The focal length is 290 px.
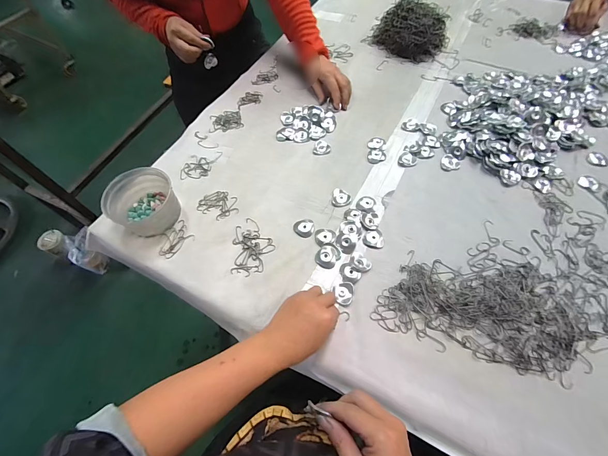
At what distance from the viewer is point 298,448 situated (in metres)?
0.278

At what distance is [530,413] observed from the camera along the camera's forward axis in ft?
1.255

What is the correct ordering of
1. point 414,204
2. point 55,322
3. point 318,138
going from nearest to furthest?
point 414,204, point 318,138, point 55,322

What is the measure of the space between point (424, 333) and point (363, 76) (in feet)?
2.056

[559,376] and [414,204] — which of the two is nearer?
[559,376]

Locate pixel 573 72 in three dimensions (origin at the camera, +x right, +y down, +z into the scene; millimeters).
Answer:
(657, -380, 714)

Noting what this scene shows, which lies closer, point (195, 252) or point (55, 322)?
point (195, 252)

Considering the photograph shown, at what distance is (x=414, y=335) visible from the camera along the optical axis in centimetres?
43.2

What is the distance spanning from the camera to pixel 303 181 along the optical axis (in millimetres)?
581

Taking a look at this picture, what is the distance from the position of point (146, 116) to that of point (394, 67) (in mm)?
1184

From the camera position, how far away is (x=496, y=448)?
0.365 m

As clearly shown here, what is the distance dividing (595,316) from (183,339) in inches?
48.56

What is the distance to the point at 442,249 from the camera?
493 millimetres

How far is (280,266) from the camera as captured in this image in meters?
0.493

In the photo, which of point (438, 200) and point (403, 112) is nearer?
point (438, 200)

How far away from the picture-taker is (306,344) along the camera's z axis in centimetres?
35.5

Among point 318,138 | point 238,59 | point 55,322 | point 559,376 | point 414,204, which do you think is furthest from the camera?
point 55,322

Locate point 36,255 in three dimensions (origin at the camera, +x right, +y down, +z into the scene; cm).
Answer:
(-127.1, 12.9, 139.2)

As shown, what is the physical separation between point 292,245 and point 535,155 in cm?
50.0

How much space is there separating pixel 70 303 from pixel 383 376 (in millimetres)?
1458

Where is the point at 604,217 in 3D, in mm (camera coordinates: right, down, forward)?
(529, -19, 515)

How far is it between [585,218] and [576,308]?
0.585 feet

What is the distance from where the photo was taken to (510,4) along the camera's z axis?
911 millimetres
